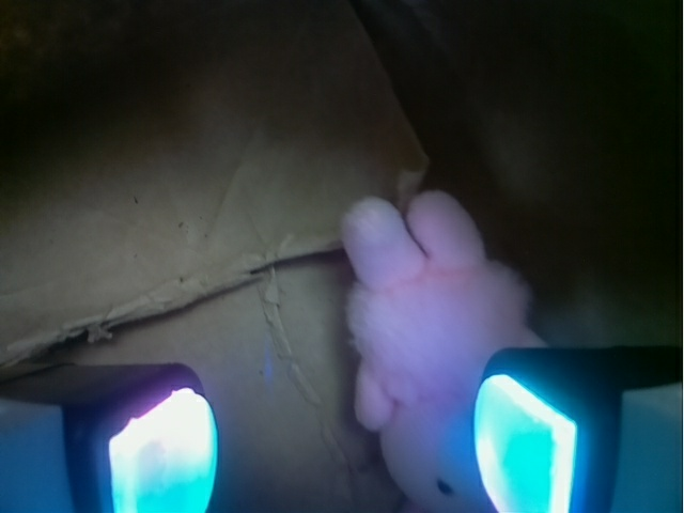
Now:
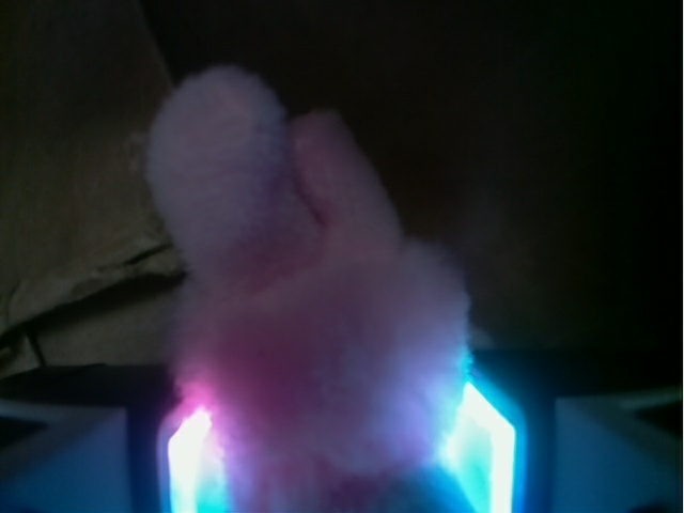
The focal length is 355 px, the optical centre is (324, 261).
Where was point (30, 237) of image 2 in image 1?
[236, 170]
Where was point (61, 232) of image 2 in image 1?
[254, 170]
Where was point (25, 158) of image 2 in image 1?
[235, 126]
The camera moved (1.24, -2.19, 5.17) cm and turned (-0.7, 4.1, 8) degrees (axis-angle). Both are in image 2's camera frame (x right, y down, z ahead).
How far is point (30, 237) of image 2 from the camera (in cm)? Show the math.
In image 1: (236, 170)
Lens distortion: too large to triangulate
Depth ≈ 6.0 cm
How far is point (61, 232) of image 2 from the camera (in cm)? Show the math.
In image 1: (254, 170)
Lens distortion: too large to triangulate
Depth ≈ 6.1 cm
